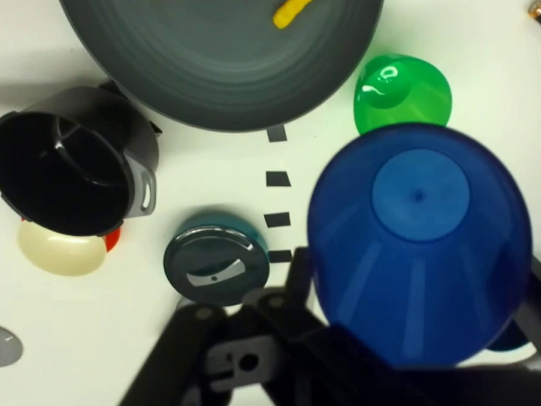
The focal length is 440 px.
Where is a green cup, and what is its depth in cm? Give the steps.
Location: (416, 101)
Endpoints: (354, 96), (449, 86)
Span in the image = sqrt((449 - 354)^2 + (96 - 86)^2) = 96 px
Physical span ≈ 8.1 cm
Depth = focal length * physical span / span in the image = 440 * 8.1 / 96 = 37.1 cm
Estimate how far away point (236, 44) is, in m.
0.381
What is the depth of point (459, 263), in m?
0.147
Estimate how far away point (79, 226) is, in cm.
38.7
